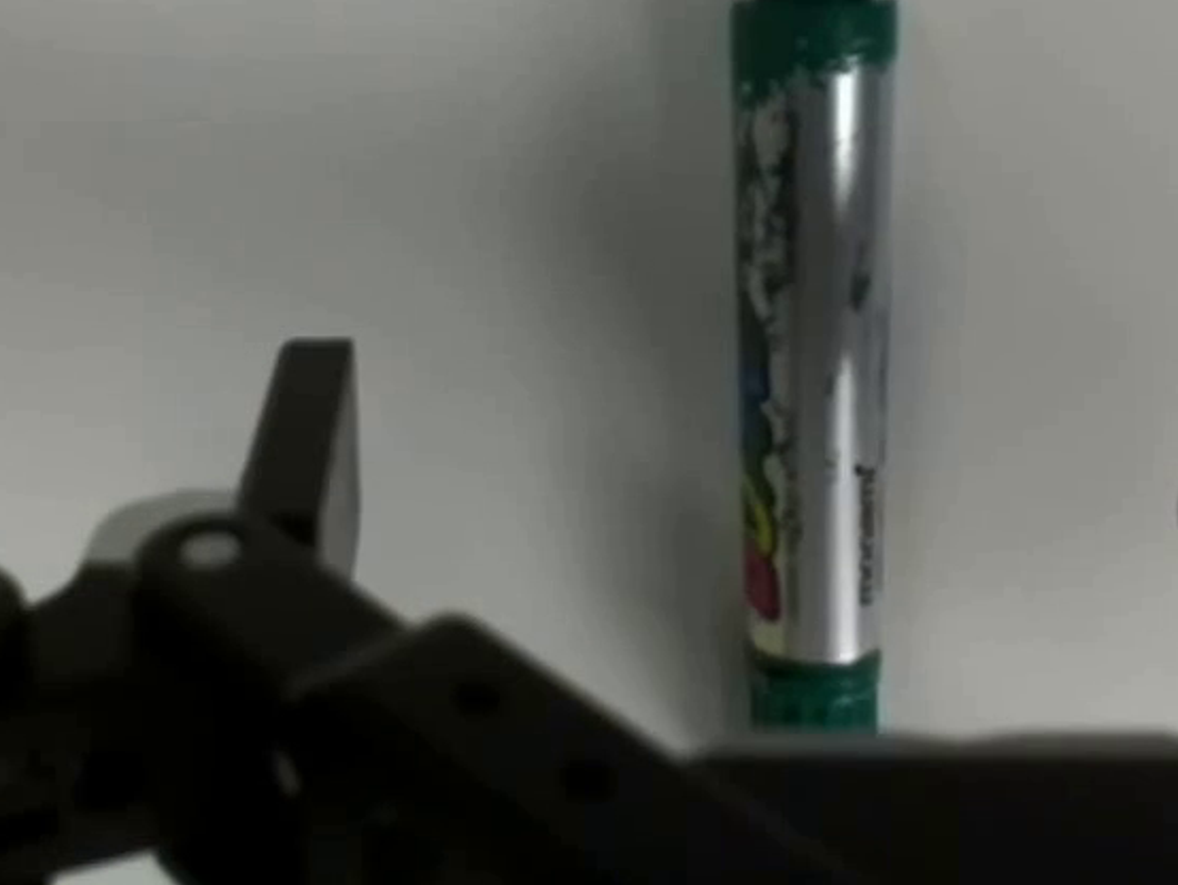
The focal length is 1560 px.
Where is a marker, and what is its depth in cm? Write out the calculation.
Position in the image: (817, 22)
Edges: (741, 342), (887, 342)
Span in pixels = 887 - 741 = 146 px
Physical span ≈ 1.8 cm
Distance = focal length × physical span / span in pixels = 1560 × 1.8 / 146 = 19.2 cm
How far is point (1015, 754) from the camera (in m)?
0.097
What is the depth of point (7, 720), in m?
0.105
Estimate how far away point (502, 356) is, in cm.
21.0
